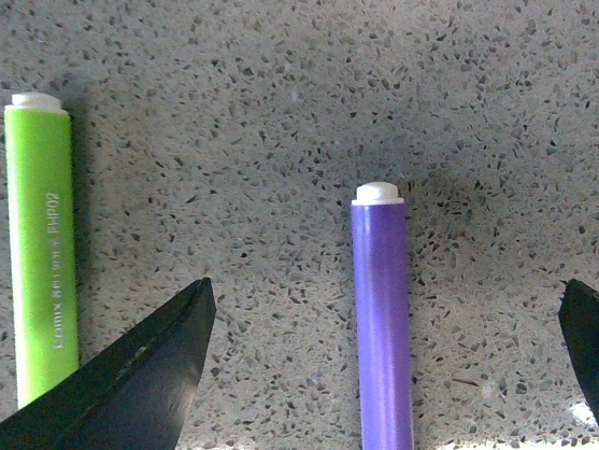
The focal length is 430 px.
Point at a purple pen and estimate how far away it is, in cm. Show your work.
Position in the image: (379, 210)
Endpoints: (357, 322), (408, 319)
Span in pixels = sqrt((408 - 357)^2 + (322 - 319)^2) = 51 px
Actual span: about 1.5 cm
Depth = focal length * actual span / span in pixels = 430 * 1.5 / 51 = 12.6 cm
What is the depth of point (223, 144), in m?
0.132
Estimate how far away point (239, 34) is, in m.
0.131
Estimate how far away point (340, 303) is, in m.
0.133
